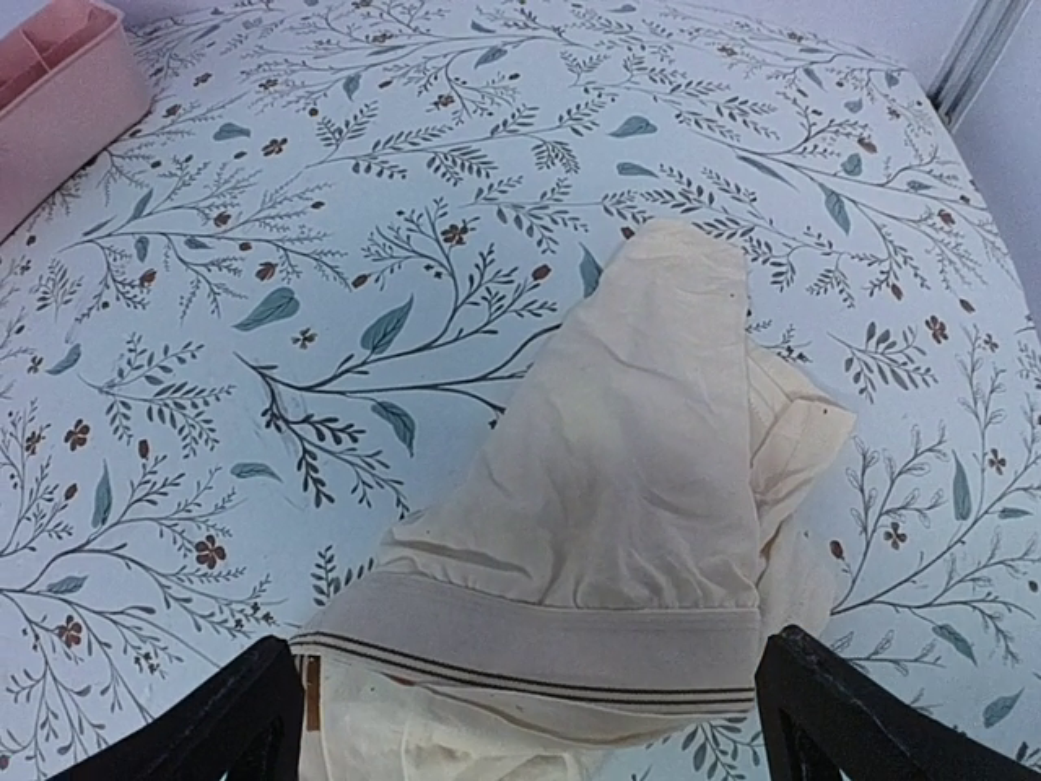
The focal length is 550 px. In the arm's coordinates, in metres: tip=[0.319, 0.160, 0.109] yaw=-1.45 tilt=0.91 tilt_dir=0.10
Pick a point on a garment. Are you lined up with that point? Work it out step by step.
Garment: pixel (588, 601)
Going straight down, the gripper lands at: (525, 660)
Gap right in the picture ≈ 0.021 m
Gap up in the picture ≈ 0.020 m
Picture right, in the arm's axes = (cos(yaw), sin(yaw)) = (cos(-1.45), sin(-1.45)) = (0.121, -0.993)
Picture up, in the arm's axes = (-sin(yaw), cos(yaw)) = (0.993, 0.121)
Move = gap right * picture right + gap up * picture up = 0.021 * (0.121, -0.993) + 0.020 * (0.993, 0.121) = (0.022, -0.018) m
New position = tip + move = (0.319, 0.160) + (0.022, -0.018) = (0.341, 0.142) m
Distance to move = sqrt(0.022^2 + (-0.018)^2) = 0.028 m
Lined up (within 0.02 m)? 0.028 >= 0.02, so no
